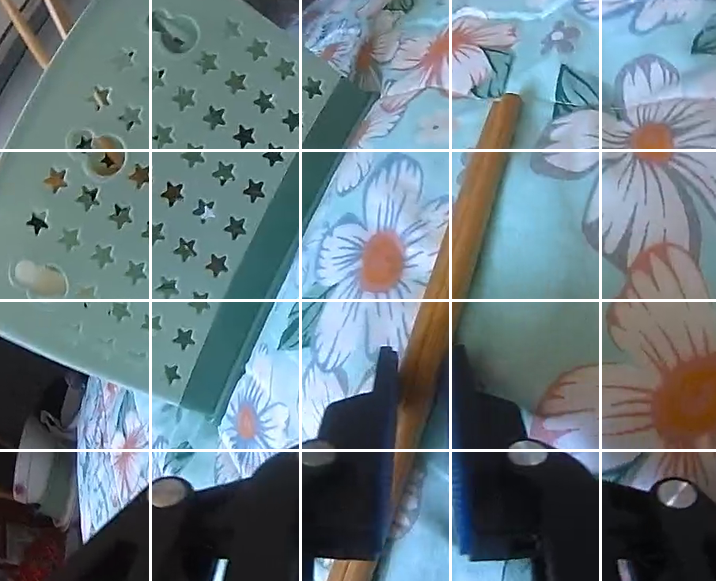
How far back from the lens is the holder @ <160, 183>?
Estimated at 18.8 centimeters.
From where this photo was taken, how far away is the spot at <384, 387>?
Close to 10.7 centimeters.
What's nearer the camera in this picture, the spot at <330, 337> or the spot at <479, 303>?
The spot at <479, 303> is the nearer one.
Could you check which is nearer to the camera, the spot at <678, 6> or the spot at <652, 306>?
It looks like the spot at <652, 306> is nearer.
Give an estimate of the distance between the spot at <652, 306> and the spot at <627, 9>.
Straight line: 10.9 centimeters.
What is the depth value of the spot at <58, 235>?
17.0 centimeters from the camera.
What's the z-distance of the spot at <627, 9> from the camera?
Its depth is about 12.6 centimeters.
